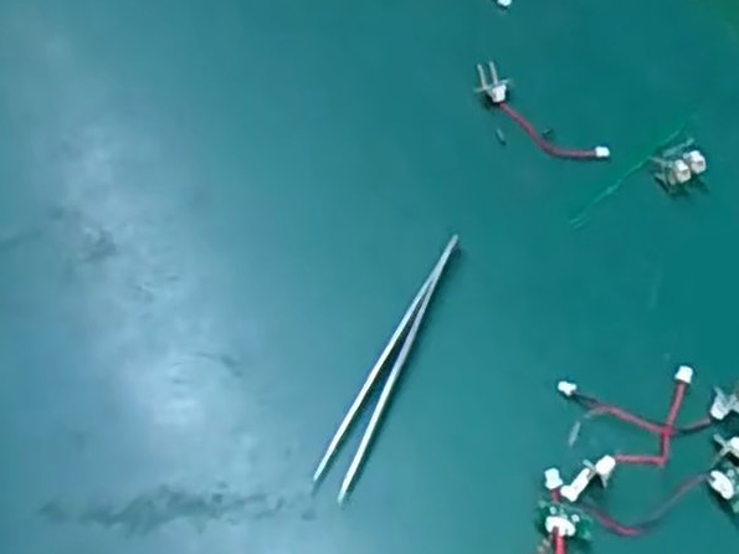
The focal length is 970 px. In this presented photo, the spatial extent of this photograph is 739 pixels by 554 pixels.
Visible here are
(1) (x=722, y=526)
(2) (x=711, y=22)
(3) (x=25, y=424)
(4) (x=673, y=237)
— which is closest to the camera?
(1) (x=722, y=526)

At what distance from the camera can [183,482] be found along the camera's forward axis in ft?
0.976

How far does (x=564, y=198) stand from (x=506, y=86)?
0.059 meters

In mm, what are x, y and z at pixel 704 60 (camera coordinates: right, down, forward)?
(139, -90, 403)

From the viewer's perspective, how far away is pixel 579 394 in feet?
1.021

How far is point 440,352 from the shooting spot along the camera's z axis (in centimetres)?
32.4

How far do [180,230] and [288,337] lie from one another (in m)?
0.067

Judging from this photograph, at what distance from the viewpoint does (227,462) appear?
0.301 metres

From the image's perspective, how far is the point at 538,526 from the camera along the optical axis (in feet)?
0.920

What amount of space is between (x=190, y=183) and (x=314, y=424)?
0.124 m

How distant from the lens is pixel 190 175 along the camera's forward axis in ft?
1.257

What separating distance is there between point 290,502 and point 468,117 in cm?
17.7

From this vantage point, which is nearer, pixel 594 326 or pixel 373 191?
pixel 594 326

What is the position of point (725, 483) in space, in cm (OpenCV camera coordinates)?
(10.5, 6.1, 28.6)

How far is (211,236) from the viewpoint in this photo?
36.3 cm

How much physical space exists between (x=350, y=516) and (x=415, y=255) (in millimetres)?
101

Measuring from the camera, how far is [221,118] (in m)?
0.406

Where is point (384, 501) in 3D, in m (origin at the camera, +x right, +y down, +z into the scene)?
(0.004, 0.068, 0.291)

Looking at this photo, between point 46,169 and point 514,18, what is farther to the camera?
point 514,18

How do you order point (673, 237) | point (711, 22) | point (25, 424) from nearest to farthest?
point (25, 424) → point (673, 237) → point (711, 22)

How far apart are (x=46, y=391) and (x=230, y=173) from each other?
11.5 centimetres

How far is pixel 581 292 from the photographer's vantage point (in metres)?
0.342

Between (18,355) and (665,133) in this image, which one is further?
(665,133)
